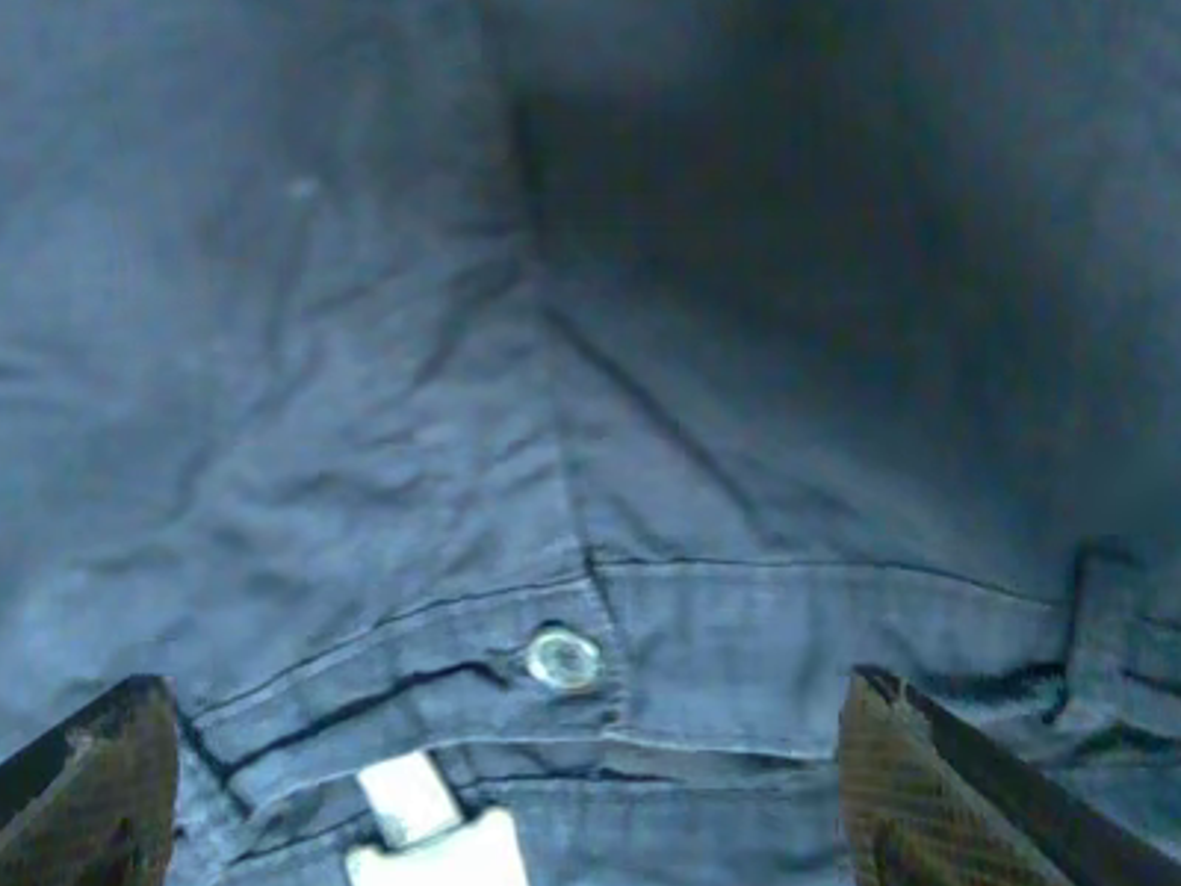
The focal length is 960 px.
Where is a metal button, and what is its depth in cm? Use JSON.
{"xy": [568, 657], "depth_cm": 22.9}
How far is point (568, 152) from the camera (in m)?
0.229
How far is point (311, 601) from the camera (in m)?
0.228
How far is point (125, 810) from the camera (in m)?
0.083
